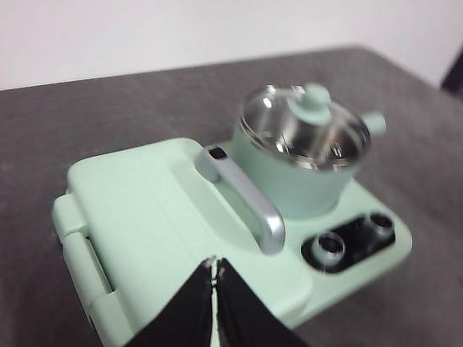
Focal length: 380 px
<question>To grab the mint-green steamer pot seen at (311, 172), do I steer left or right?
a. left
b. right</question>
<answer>b</answer>
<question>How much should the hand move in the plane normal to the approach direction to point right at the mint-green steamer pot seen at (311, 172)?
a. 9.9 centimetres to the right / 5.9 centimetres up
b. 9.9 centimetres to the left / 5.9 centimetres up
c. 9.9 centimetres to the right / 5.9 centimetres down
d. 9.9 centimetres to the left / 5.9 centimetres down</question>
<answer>c</answer>
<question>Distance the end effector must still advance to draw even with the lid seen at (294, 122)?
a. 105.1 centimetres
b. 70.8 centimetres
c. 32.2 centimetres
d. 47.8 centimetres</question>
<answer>c</answer>
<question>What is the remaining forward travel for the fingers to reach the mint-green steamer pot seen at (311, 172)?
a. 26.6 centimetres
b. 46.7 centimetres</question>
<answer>a</answer>
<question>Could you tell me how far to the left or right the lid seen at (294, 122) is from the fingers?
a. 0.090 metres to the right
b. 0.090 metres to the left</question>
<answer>a</answer>
